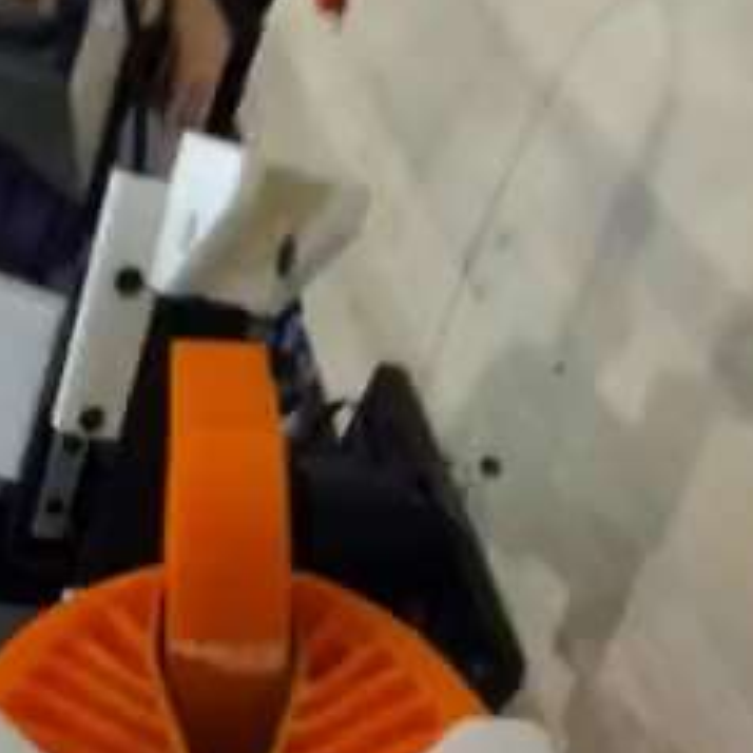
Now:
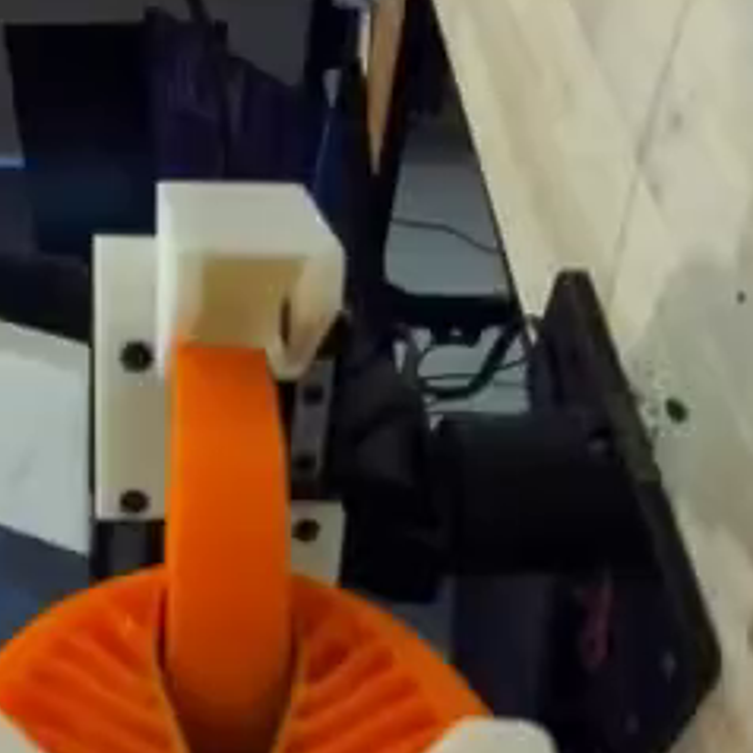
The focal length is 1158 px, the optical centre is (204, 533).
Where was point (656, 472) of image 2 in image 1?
[467, 519]
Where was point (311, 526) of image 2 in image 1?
hidden
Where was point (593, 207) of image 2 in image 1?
[414, 312]
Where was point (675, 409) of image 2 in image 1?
[489, 465]
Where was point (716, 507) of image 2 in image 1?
[525, 540]
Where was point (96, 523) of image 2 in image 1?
[39, 450]
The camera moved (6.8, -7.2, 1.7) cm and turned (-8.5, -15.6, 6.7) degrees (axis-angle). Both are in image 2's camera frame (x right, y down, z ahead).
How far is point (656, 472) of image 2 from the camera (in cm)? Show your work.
Same point in image 1: (467, 519)
Lens distortion: small
With the camera's turn undone = (467, 519) rotated by (8.5, 15.6, -6.7) degrees = (822, 279)
Disparity in y = 279 - 472 = -193 px
Pixels from centre = 279 - 533 = -254 px
Depth = (focal length · move down - pixels from centre · move ahead) / disparity = (1158 · (-7.2) - (-254) · 1.7) / (-193) = (-8337.6 - (-431.8)) / (-193) = -7905.8 / (-193) = 41.0 cm
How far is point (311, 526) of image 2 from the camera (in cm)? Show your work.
Same point in image 1: hidden, so can't triangulate
Depth ≈ 31.3 cm
